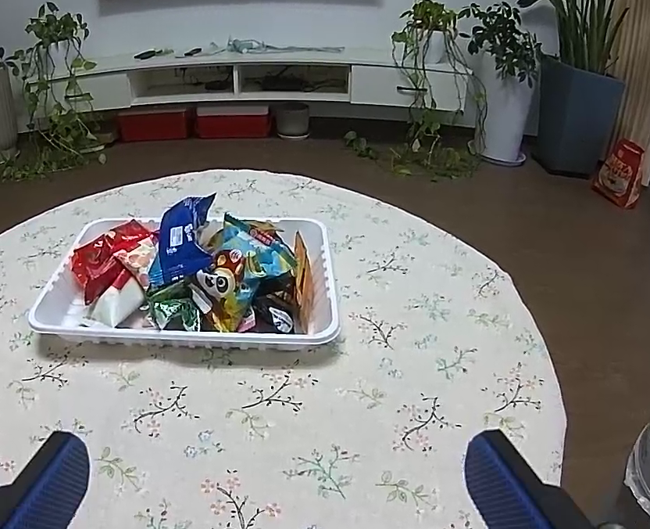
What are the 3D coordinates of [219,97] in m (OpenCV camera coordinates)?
(-0.451, -0.747, 2.001)

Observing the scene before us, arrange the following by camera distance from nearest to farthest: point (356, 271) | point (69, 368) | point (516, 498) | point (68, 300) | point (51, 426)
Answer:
1. point (516, 498)
2. point (51, 426)
3. point (69, 368)
4. point (68, 300)
5. point (356, 271)

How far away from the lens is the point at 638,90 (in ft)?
6.236

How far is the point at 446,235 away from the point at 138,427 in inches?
15.87

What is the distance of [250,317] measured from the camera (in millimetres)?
390

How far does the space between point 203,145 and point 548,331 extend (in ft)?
5.283

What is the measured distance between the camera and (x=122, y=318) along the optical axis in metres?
0.376

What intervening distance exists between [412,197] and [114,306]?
1476mm

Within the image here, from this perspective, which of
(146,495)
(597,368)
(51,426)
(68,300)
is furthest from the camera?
(597,368)

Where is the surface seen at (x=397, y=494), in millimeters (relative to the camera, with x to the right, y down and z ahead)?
(50, 147, 282)

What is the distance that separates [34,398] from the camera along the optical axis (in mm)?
320

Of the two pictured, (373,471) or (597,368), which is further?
(597,368)

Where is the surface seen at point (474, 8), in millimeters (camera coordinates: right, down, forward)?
(695, -1153, 1875)

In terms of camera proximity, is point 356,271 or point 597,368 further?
point 597,368

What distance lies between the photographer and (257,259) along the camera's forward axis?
0.399m

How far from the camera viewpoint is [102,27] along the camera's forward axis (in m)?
1.950

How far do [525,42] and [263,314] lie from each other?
2.018 metres

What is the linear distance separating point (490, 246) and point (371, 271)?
111.8 centimetres

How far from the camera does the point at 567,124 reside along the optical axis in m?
1.916

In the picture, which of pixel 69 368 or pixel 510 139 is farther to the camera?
pixel 510 139

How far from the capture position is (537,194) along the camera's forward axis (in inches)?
73.87

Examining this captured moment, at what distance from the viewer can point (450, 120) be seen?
2052 millimetres

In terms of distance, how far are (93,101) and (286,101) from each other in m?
0.863
